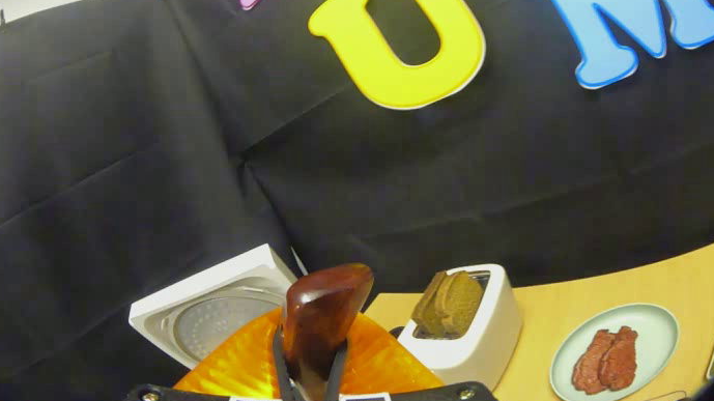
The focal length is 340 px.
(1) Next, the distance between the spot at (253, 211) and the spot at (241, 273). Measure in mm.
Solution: about 700 mm
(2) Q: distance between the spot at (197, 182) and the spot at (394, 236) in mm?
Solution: about 628 mm
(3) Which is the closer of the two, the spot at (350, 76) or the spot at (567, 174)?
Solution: the spot at (567, 174)
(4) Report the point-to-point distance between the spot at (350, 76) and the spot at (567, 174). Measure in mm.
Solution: about 472 mm
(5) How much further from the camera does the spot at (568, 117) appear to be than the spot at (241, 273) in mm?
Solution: about 111 mm
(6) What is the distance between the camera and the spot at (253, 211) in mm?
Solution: about 1013 mm
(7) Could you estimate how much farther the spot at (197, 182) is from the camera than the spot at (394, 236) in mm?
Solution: about 169 mm
